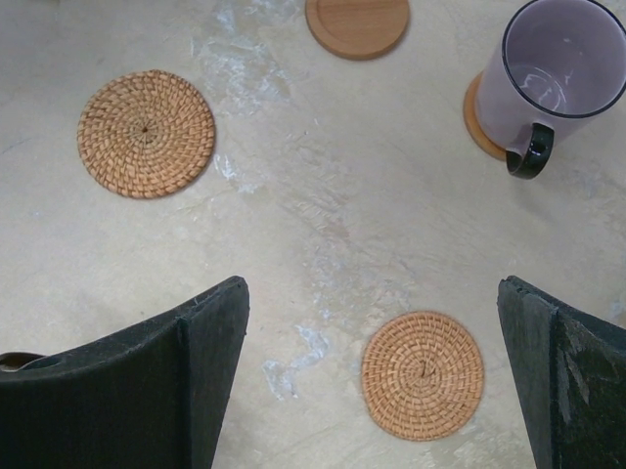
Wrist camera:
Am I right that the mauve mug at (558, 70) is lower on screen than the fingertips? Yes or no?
no

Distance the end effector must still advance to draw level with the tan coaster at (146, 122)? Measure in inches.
8.2

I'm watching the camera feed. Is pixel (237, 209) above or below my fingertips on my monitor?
above

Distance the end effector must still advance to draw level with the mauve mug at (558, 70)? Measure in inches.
9.6

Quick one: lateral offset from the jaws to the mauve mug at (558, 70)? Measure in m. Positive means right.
0.150

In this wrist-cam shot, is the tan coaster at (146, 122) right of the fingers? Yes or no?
no

